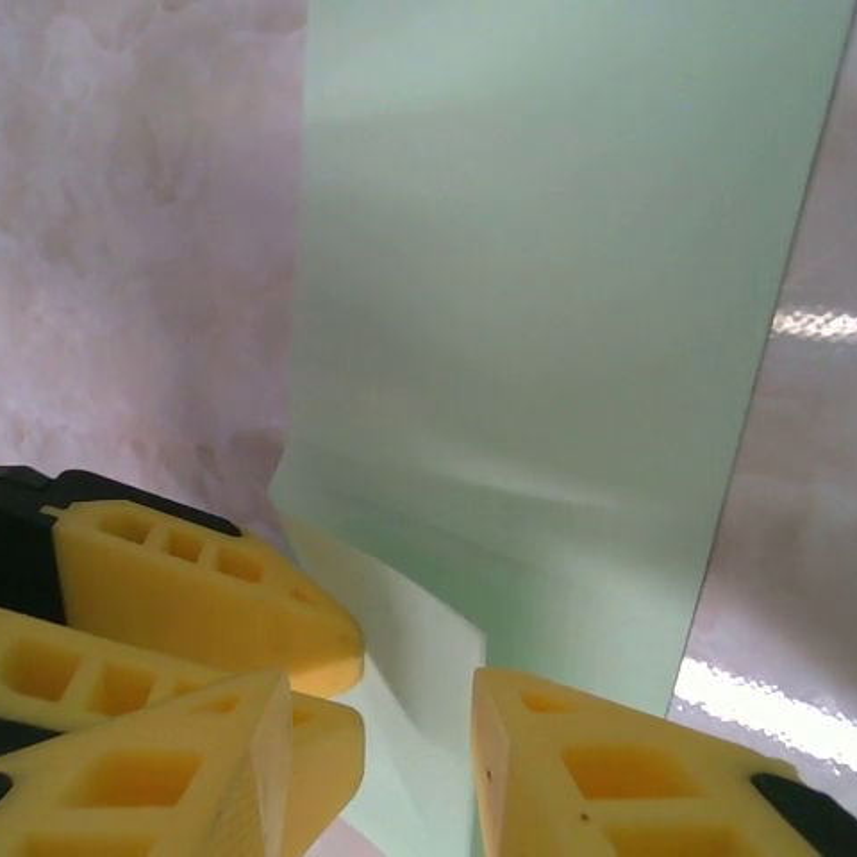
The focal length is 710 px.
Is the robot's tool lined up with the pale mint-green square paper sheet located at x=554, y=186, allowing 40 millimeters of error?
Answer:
No.
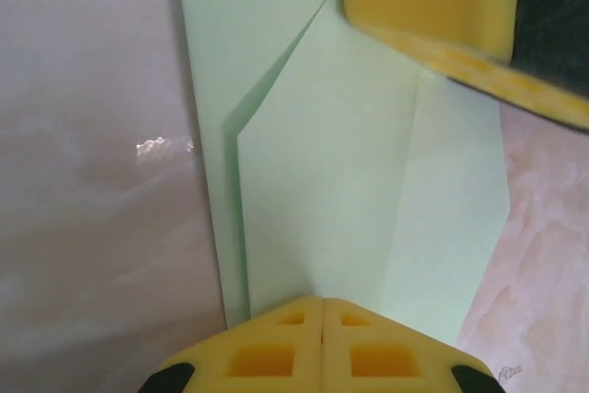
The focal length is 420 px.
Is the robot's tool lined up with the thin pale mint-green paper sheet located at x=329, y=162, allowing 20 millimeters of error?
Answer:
No.
